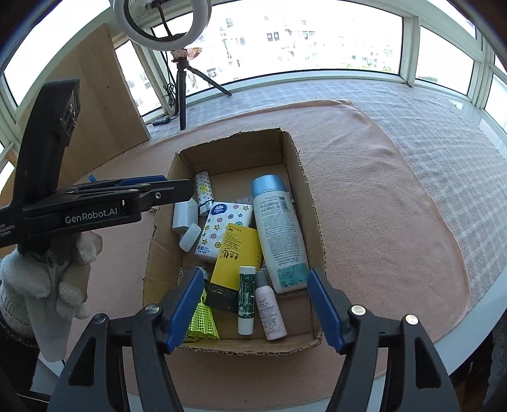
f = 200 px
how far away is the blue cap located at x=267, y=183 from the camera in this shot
9.3 in
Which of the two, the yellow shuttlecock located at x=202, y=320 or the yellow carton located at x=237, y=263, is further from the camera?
The yellow carton
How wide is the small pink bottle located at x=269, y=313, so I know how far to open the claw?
0.8 in
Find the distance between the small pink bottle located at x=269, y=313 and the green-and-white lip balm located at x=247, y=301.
1.0 in
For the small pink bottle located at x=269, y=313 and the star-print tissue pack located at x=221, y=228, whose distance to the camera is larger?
The star-print tissue pack
